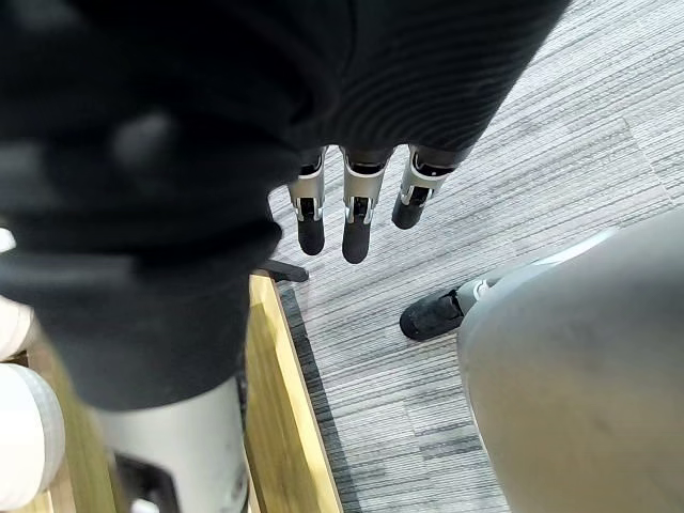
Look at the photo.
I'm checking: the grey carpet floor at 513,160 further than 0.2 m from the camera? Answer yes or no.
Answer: Yes.
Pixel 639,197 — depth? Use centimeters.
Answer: 43.8 cm or so.
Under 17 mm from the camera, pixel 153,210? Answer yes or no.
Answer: No.
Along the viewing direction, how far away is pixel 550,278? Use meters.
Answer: The camera is 0.120 m from pixel 550,278.
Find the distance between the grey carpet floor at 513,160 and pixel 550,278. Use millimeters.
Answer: Best guess: 461 mm.
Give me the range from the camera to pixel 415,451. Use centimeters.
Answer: The depth is 52.1 cm.
